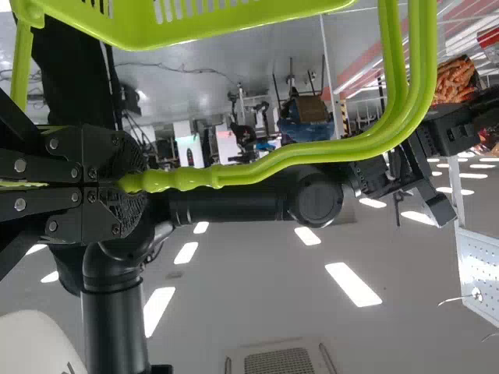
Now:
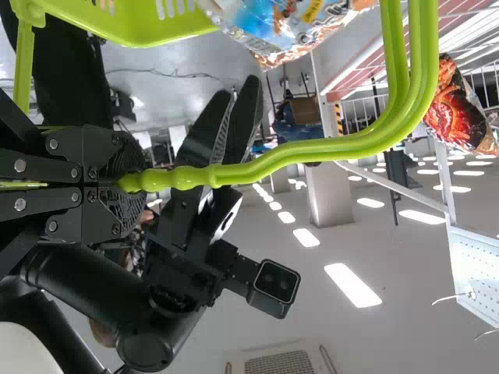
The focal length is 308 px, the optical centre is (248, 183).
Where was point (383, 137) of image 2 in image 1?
moved
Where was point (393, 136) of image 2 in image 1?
moved
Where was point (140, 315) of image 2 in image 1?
moved
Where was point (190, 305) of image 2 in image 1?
moved
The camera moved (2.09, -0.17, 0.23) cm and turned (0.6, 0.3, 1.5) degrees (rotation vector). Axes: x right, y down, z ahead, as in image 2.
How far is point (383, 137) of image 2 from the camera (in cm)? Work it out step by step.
In image 1: it moved, so can't triangulate
Depth by eye ≈ 12.1 cm
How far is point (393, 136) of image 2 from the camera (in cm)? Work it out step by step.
In image 1: it moved, so can't triangulate
Depth by eye ≈ 11.9 cm
